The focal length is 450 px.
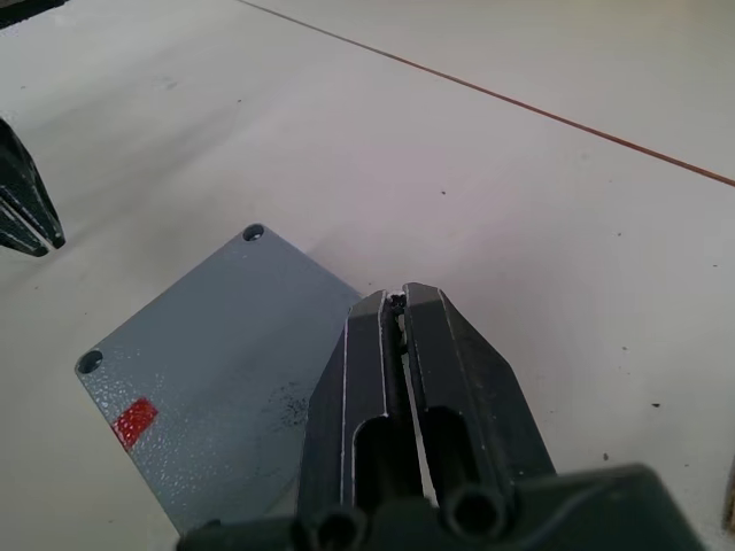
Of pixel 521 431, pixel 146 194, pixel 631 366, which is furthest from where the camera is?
pixel 146 194

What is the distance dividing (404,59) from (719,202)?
0.199 metres

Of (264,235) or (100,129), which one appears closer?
(264,235)

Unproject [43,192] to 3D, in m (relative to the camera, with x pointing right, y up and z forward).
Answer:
(-0.118, 0.029, 0.160)

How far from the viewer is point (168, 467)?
97 mm

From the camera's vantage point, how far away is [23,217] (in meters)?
0.154

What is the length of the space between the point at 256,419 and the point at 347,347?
0.039 meters

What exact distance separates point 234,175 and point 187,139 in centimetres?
4.8

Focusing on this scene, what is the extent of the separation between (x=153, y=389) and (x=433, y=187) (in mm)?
154

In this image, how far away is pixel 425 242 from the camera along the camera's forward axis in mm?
194

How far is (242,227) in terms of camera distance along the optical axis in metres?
0.205

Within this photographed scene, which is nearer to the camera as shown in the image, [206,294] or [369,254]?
[206,294]

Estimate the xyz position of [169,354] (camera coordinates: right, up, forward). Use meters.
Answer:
(-0.049, -0.020, 0.111)

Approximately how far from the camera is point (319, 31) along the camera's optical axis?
32.8cm

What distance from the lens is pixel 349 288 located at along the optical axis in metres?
0.121

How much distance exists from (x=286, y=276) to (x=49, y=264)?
0.141 m

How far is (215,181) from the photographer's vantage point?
0.227 m

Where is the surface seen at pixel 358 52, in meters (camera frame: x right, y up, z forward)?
(-0.006, 0.150, 0.304)

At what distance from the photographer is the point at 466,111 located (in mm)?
255

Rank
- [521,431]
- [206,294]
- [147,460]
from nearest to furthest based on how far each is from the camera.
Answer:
1. [521,431]
2. [147,460]
3. [206,294]

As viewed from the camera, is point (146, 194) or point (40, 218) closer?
point (40, 218)

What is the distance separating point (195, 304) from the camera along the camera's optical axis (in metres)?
0.120

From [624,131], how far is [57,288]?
287 millimetres
